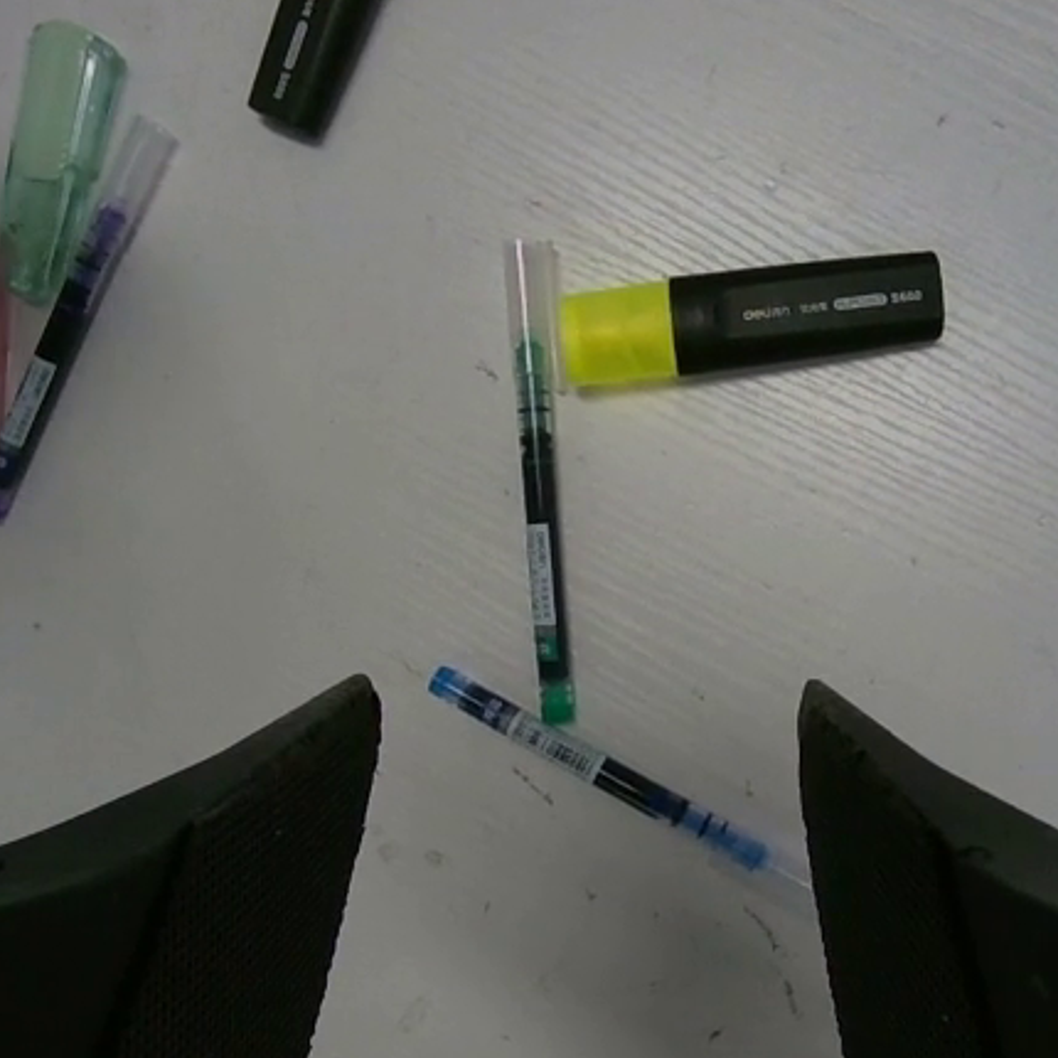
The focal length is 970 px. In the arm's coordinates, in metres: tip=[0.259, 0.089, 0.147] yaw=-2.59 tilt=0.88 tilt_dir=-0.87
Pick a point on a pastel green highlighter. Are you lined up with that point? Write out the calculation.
Pastel green highlighter: pixel (75, 72)
Going straight down, the gripper lands at: (686, 642)
Error right in the picture: about -0.192 m
Error up in the picture: about 0.176 m
Picture right, in the arm's axes = (cos(yaw), sin(yaw)) = (cos(-2.59), sin(-2.59)) = (-0.852, -0.524)
Picture up, in the arm's axes = (-sin(yaw), cos(yaw)) = (0.524, -0.852)
Move = error right * picture right + error up * picture up = -0.192 * (-0.852, -0.524) + 0.176 * (0.524, -0.852) = (0.256, -0.049) m
Goal = tip + move = (0.259, 0.089) + (0.256, -0.049) = (0.515, 0.040) m
Distance to move = sqrt(0.256^2 + (-0.049)^2) = 0.261 m
Lined up (within 0.02 m)? 0.261 >= 0.02, so no
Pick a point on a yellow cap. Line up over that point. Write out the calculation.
Yellow cap: pixel (616, 333)
Going straight down, the gripper lands at: (686, 642)
Error right in the picture: about -0.018 m
Error up in the picture: about 0.086 m
Picture right, in the arm's axes = (cos(yaw), sin(yaw)) = (cos(-2.59), sin(-2.59)) = (-0.852, -0.524)
Picture up, in the arm's axes = (-sin(yaw), cos(yaw)) = (0.524, -0.852)
Move = error right * picture right + error up * picture up = -0.018 * (-0.852, -0.524) + 0.086 * (0.524, -0.852) = (0.060, -0.064) m
Goal = tip + move = (0.259, 0.089) + (0.060, -0.064) = (0.319, 0.025) m
Distance to move = sqrt(0.060^2 + (-0.064)^2) = 0.088 m
Already lined up (within 0.02 m)? 0.088 >= 0.02, so no
